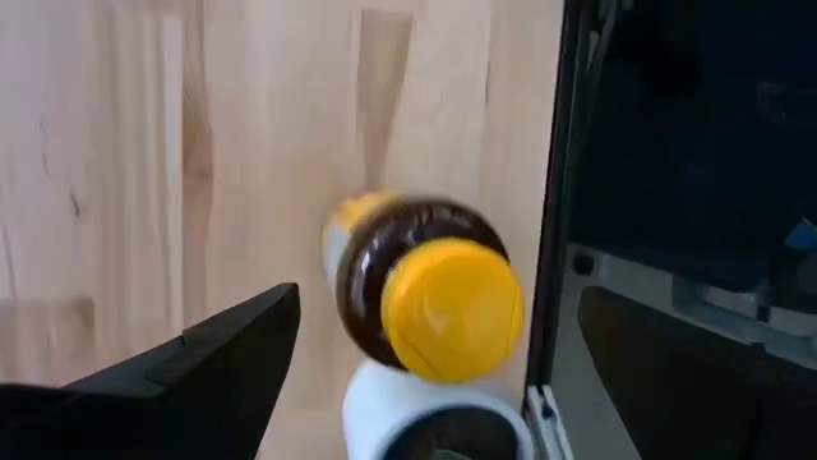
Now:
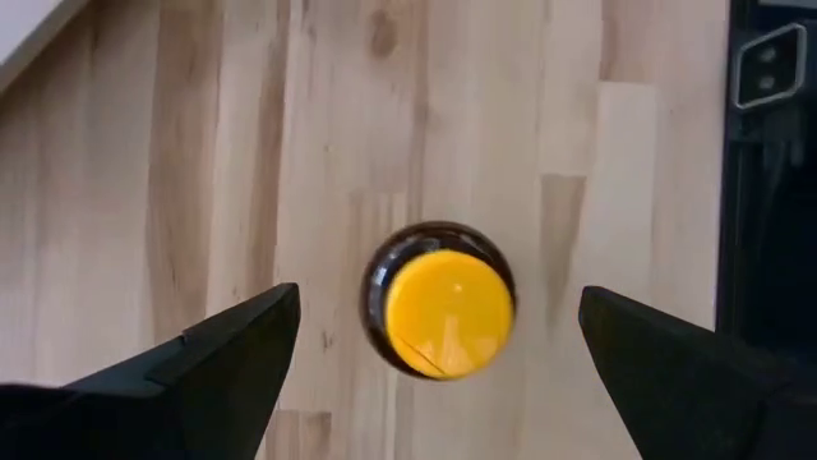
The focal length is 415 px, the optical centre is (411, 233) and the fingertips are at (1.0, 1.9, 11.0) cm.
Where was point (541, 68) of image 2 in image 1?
out of view
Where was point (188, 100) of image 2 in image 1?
out of view
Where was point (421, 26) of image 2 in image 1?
out of view
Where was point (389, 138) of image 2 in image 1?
out of view
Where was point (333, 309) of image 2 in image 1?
[85, 166]
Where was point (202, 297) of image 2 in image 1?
out of view
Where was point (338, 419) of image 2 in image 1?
[104, 307]
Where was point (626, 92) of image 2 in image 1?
out of view
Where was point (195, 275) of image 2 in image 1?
out of view
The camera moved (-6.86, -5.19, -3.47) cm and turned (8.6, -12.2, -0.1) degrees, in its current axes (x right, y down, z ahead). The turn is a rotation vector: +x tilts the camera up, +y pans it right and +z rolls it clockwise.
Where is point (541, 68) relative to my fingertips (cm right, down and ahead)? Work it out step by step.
Match in image 1: out of view, so can't triangulate
Depth by eye ~ 29.2 cm
Right of the camera ~ 9.3 cm
Down from the camera ~ -11.7 cm
Offset = (right, down, depth) - fingertips = (9.3, -11.7, 29.2) - (1.0, 1.9, 11.0) = (8.3, -13.6, 18.2) cm
Between the fingers? no
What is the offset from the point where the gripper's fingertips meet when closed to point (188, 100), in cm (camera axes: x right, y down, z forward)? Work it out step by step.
Match in image 1: out of view, so can't triangulate
Depth by eye ~ 27.7 cm
Right of the camera ~ -15.1 cm
Down from the camera ~ -9.0 cm
Offset = (right, down, depth) - fingertips = (-15.1, -9.0, 27.7) - (1.0, 1.9, 11.0) = (-16.1, -10.9, 16.7) cm
Between the fingers? no
